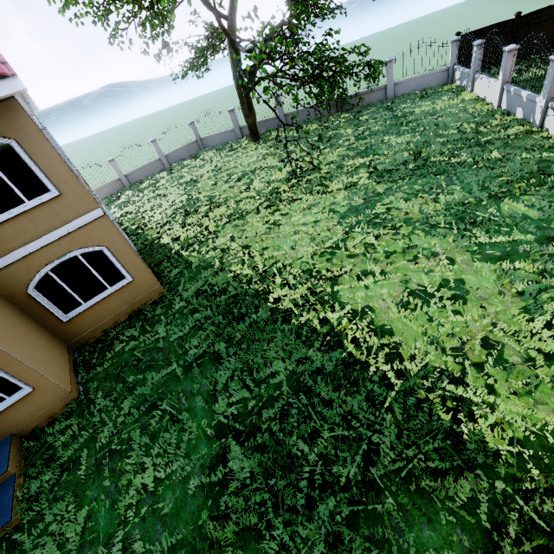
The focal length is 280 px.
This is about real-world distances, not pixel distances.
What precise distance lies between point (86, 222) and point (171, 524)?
284 inches

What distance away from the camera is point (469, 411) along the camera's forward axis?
4785mm

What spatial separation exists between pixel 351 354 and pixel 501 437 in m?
2.73

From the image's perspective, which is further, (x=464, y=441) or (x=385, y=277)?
(x=385, y=277)

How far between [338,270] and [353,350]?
105 inches

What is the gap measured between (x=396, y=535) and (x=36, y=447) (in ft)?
25.8

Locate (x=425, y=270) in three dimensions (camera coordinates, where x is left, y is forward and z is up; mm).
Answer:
(-3806, 7102, 166)

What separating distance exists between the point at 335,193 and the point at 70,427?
11.4 metres

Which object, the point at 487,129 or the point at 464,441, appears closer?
the point at 464,441

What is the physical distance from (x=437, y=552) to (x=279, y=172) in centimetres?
1459

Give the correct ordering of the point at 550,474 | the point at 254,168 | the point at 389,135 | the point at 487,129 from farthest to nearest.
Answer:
1. the point at 254,168
2. the point at 389,135
3. the point at 487,129
4. the point at 550,474

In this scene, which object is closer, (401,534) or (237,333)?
(401,534)

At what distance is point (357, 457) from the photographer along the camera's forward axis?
4.54 meters

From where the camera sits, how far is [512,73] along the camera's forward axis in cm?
1195

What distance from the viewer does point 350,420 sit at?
523 cm

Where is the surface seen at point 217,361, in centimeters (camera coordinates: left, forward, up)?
(148, 691, -211)

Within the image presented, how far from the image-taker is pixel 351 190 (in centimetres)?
1115

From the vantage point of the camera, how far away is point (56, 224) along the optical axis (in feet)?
23.7

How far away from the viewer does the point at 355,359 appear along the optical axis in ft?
20.0

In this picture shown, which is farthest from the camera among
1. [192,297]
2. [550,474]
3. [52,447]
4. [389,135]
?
[389,135]

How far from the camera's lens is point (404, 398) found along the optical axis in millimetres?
4980

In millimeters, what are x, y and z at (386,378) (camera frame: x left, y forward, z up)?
(-2213, 5598, -2055)

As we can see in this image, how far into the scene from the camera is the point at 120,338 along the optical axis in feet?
27.9
